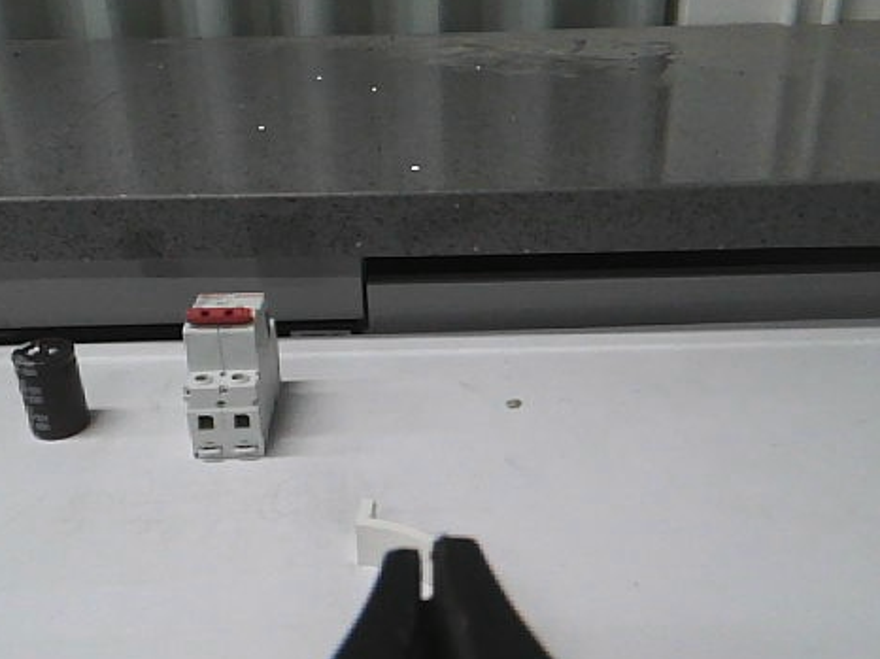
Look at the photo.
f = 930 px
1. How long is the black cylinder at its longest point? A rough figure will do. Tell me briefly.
Somewhere around 5 centimeters.
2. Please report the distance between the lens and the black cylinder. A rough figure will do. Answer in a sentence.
The depth is 47 centimeters.
